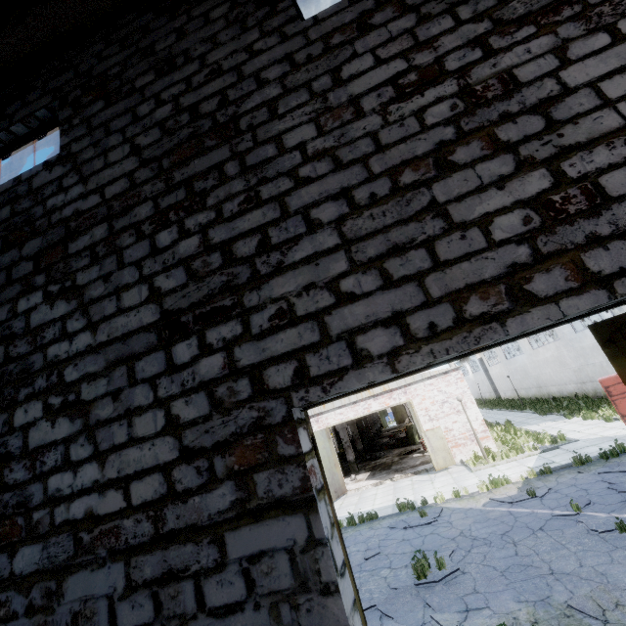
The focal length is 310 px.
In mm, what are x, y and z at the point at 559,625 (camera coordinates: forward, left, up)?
(5211, -4112, -5203)

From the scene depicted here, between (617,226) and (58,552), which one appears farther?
(58,552)

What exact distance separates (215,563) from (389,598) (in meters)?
7.32

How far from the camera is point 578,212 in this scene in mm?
2316

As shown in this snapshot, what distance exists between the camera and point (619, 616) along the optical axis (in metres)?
5.02

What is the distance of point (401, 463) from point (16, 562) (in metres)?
23.5

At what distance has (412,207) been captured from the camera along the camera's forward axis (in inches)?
105

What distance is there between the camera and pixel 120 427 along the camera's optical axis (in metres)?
2.83

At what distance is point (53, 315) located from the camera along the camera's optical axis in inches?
135

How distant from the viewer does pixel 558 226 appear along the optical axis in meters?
2.33

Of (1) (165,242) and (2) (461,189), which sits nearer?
(2) (461,189)

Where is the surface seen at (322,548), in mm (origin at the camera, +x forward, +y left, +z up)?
(2166, -64, -1628)

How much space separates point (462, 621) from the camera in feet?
19.6

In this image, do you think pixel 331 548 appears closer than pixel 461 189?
Yes

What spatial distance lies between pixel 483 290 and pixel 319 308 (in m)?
1.27

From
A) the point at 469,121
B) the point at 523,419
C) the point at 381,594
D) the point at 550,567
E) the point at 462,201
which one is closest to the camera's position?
the point at 462,201

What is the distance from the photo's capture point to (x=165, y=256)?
323cm

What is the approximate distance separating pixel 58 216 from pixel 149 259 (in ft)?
5.40

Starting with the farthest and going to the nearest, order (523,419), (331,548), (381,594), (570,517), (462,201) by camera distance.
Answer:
1. (523,419)
2. (570,517)
3. (381,594)
4. (462,201)
5. (331,548)

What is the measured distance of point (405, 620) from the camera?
6496 mm

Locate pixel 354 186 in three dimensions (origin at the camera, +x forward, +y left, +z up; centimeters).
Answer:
(287, -38, 116)

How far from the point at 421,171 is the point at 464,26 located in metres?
1.65

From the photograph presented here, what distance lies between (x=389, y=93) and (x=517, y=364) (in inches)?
1586
